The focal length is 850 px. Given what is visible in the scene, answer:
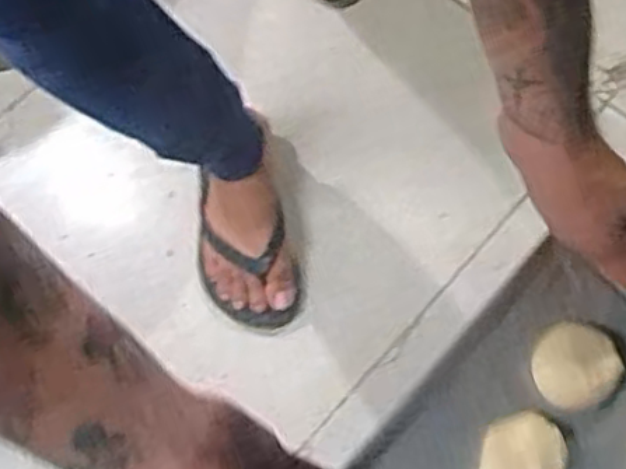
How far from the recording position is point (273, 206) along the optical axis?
1006 millimetres

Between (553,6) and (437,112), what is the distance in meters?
0.683

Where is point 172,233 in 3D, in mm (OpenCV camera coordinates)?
(-166, -4, 1099)

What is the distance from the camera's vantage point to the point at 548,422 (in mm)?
489

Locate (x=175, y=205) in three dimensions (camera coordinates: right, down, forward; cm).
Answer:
(-16.5, -3.9, 111.3)

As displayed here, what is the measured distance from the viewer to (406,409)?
518 mm

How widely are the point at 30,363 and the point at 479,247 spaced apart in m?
0.656

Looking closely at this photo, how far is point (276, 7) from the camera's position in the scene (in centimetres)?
114.2

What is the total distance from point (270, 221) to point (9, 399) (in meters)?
0.614

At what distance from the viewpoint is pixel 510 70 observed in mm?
424

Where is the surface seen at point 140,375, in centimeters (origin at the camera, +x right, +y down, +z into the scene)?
(-7.7, 6.5, 42.5)

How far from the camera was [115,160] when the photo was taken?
1.154 meters

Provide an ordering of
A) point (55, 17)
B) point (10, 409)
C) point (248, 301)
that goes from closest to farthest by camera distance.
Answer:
point (10, 409) → point (55, 17) → point (248, 301)

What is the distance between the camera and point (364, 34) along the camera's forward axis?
113.0cm

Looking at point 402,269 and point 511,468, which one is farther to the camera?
point 402,269

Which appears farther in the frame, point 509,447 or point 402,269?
point 402,269

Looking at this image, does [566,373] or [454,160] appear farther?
[454,160]

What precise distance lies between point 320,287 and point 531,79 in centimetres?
59.4

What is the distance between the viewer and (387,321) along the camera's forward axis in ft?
3.154

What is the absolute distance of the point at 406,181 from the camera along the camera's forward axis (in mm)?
1027

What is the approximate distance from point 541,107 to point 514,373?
17.3 centimetres

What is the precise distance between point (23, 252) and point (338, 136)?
697mm

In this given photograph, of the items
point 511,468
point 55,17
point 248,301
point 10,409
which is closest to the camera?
point 10,409
